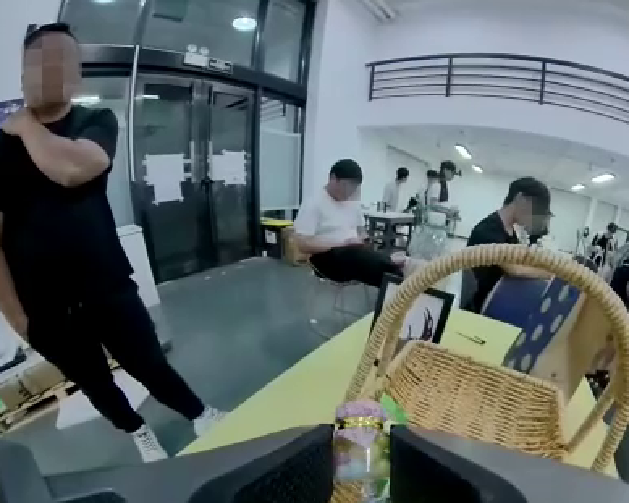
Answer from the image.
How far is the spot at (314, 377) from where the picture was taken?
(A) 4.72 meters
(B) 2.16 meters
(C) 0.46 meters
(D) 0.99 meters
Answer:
C
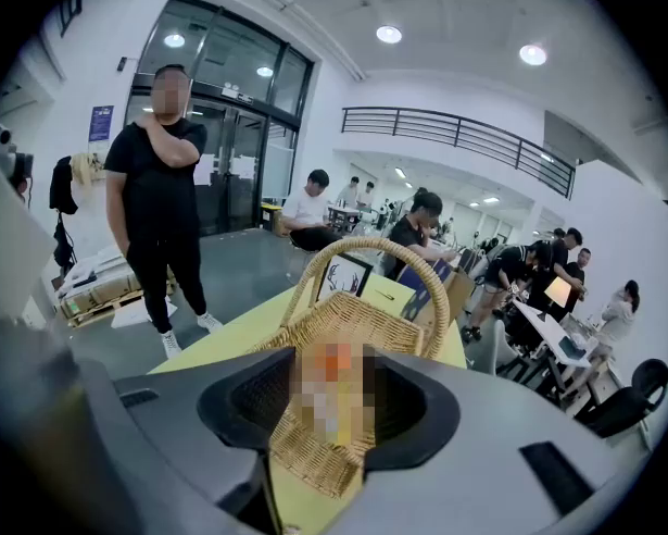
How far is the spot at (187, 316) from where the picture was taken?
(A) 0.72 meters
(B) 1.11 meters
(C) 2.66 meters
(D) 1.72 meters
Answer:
B
